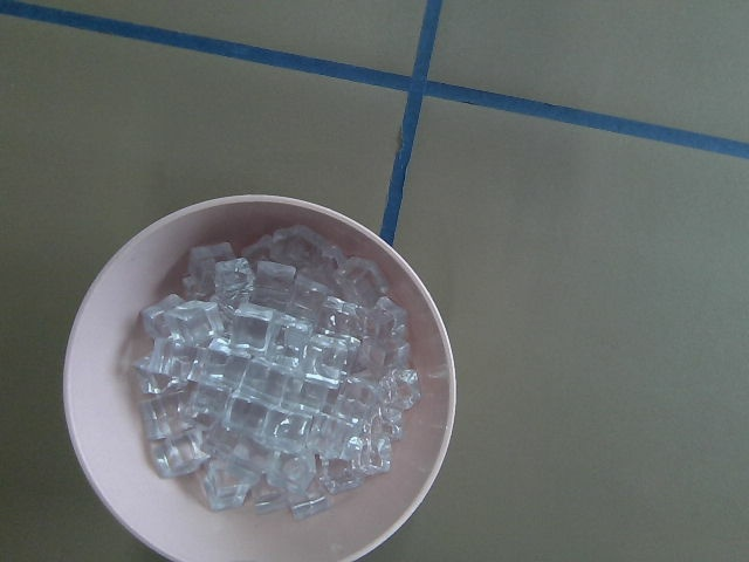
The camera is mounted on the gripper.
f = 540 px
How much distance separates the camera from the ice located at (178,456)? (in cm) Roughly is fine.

33cm

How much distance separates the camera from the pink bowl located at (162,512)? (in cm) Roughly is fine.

31cm

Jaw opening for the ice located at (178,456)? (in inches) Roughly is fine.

1in

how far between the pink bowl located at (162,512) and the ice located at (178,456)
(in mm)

33mm

